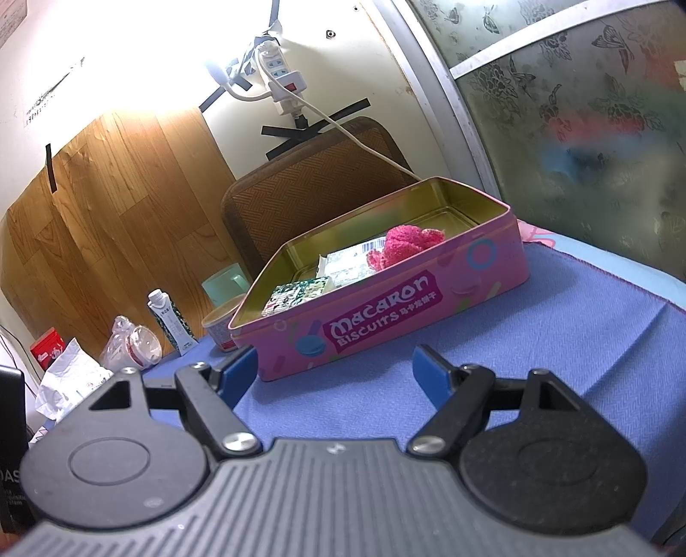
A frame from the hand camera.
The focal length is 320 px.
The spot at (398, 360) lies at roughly 257 millimetres from the camera.
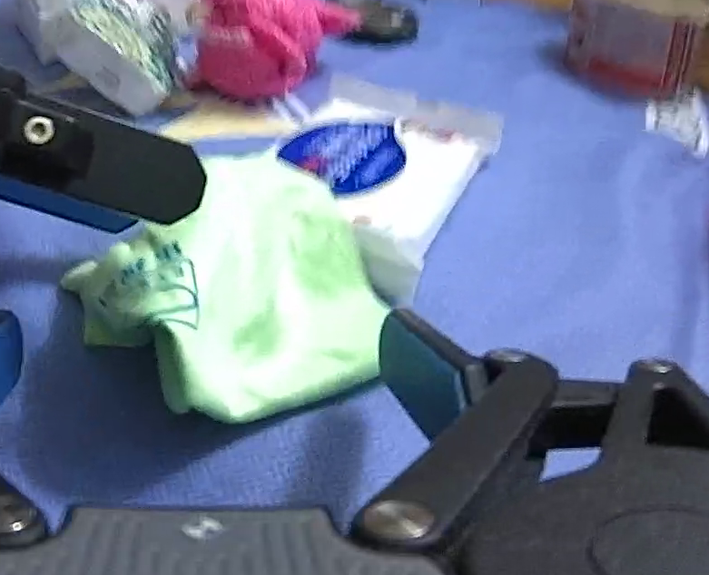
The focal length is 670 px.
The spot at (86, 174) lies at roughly 115 millimetres from the camera.
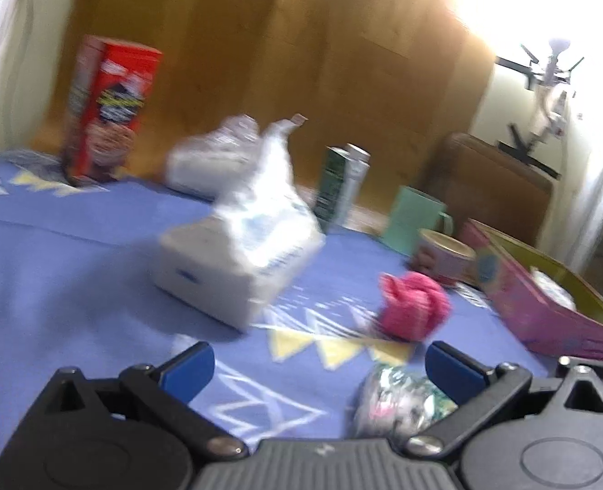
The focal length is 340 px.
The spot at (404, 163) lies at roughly 584 millimetres from the camera.
